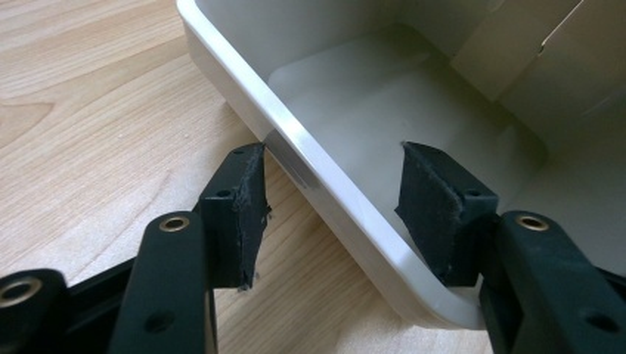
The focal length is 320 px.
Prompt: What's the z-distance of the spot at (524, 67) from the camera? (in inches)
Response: 6.7 inches

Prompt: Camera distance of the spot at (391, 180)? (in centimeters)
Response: 15.5 centimeters

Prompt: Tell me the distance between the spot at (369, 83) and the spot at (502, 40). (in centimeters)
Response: 7.4 centimeters

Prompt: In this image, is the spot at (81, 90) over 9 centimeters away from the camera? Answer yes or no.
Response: yes

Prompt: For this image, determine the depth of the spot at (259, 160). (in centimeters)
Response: 9.5 centimeters

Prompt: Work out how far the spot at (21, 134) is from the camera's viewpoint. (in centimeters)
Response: 13.7 centimeters

